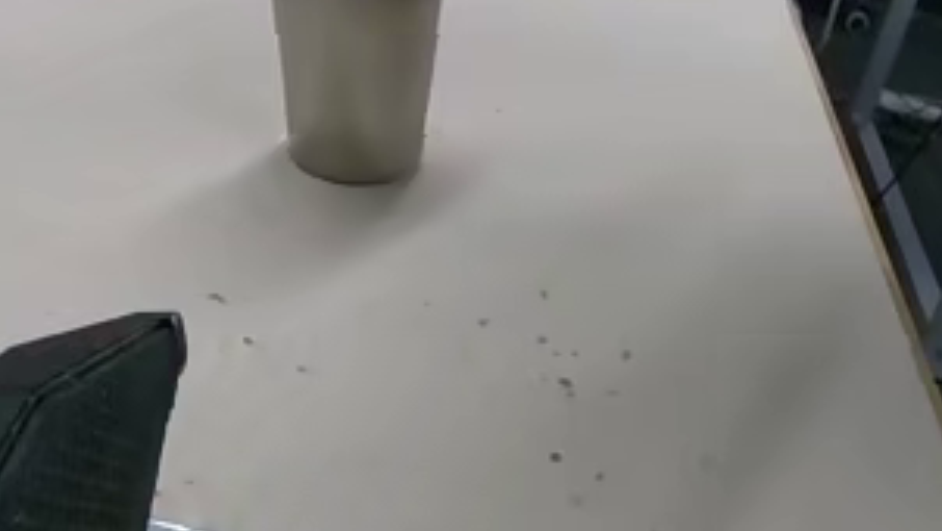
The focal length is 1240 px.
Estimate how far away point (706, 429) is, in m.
0.341
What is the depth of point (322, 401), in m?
0.324
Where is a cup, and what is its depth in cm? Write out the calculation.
Pixel: (354, 4)
Edge pixels: (277, 46), (438, 23)
Apparent size = √((438 - 277)² + (46 - 23)²) = 163 px
Physical size ≈ 5.4 cm
Distance from the camera = focal length · physical size / apparent size = 1240 · 5.4 / 163 = 41.1 cm
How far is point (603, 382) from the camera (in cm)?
35.0
